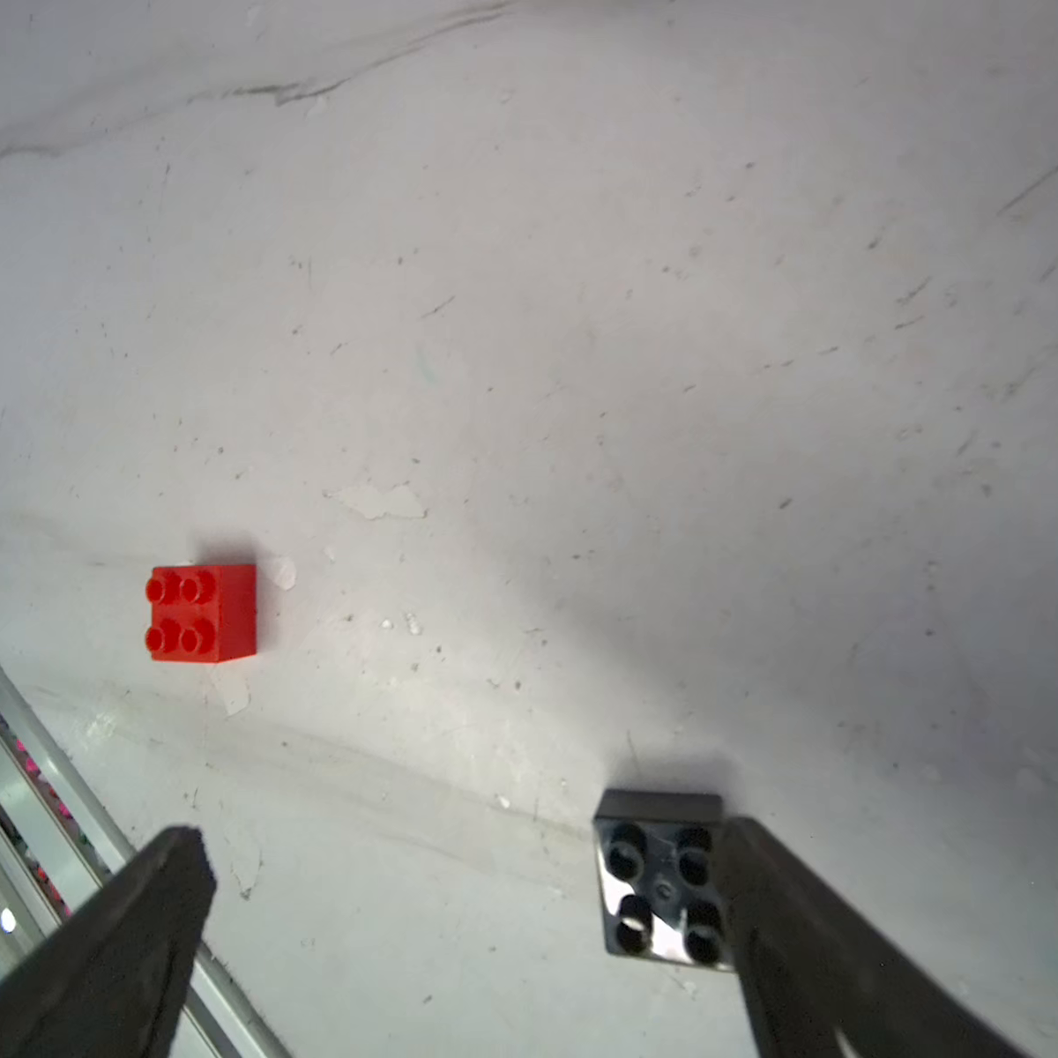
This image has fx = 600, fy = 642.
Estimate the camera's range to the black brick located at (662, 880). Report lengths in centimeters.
14.5 cm

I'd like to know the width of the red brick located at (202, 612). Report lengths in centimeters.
3.7 cm

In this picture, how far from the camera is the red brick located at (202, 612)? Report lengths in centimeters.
20.7 cm

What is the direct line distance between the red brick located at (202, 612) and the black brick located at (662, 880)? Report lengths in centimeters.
16.0 cm

